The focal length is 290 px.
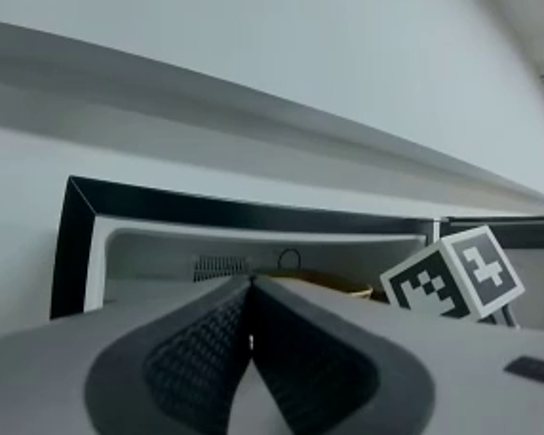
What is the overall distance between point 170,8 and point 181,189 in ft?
1.271

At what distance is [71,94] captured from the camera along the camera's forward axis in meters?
0.474

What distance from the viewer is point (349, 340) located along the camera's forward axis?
75 millimetres

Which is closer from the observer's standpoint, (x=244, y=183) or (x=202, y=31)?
(x=202, y=31)

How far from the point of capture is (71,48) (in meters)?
0.370

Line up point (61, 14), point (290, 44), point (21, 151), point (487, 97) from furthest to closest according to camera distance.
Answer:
point (487, 97) > point (290, 44) > point (21, 151) > point (61, 14)

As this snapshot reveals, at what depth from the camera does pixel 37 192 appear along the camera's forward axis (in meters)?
0.460

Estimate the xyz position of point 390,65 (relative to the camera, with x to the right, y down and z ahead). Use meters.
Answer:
(0.390, -0.460, 0.793)

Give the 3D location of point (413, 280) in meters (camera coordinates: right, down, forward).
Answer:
(0.121, 0.057, 0.244)

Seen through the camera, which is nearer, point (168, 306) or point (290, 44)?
point (168, 306)

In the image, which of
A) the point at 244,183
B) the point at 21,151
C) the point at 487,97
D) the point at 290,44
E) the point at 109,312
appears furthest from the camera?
the point at 487,97

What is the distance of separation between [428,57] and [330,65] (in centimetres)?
60.1

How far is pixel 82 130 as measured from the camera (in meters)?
0.497

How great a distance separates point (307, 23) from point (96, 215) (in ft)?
2.233

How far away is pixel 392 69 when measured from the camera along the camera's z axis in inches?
31.31

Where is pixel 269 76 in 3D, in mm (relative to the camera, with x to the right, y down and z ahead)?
(-2, -292, 550)

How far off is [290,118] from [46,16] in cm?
58.0

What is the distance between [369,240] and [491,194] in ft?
6.281

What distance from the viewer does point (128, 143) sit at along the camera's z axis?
1.813 feet

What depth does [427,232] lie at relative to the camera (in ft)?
1.209

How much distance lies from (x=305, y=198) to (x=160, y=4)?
61.0 cm

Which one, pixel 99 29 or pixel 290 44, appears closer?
pixel 99 29

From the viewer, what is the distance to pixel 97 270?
0.173 m
